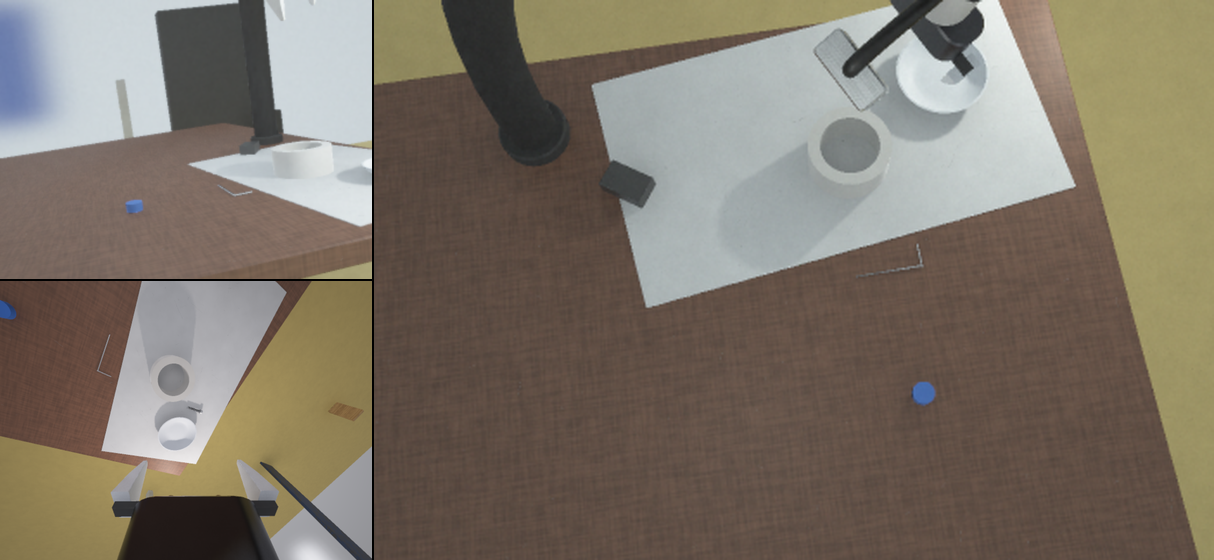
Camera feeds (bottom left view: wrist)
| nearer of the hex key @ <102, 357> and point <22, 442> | The hex key @ <102, 357>. |
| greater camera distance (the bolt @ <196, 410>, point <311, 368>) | Point <311, 368>. |
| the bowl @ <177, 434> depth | 18.4 inches. |
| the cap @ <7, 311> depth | 9.8 inches. |
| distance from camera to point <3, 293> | 9.8 inches. |
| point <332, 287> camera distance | 50.7 inches. |
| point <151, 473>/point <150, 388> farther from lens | Point <151, 473>. |
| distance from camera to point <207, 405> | 17.9 inches. |
